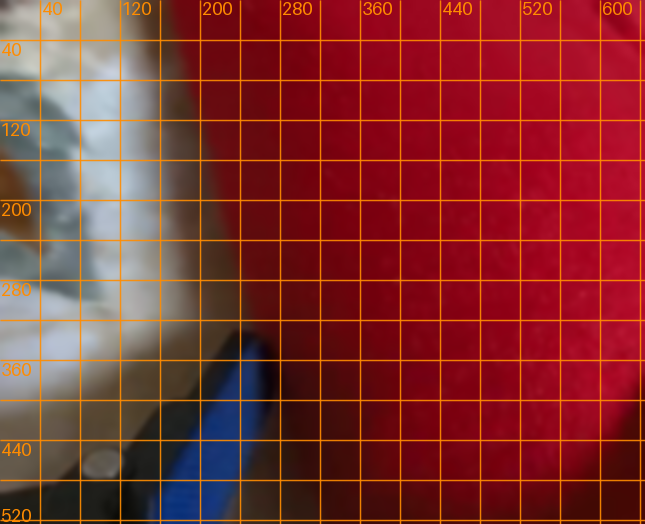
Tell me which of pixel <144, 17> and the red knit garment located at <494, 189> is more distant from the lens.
Pixel <144, 17>.

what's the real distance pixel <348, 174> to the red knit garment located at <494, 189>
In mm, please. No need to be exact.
Approx. 27 millimeters.

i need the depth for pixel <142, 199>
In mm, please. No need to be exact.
Approx. 147 millimeters.

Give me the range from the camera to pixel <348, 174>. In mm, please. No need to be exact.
Approx. 113 millimeters.

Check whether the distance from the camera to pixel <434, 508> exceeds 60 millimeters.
Yes.

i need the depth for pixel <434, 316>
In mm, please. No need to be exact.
Approx. 103 millimeters.

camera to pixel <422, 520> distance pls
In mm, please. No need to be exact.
Approx. 98 millimeters.

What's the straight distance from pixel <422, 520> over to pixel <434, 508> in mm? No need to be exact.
Approx. 3 millimeters.

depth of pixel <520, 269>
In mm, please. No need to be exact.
Approx. 104 millimeters.

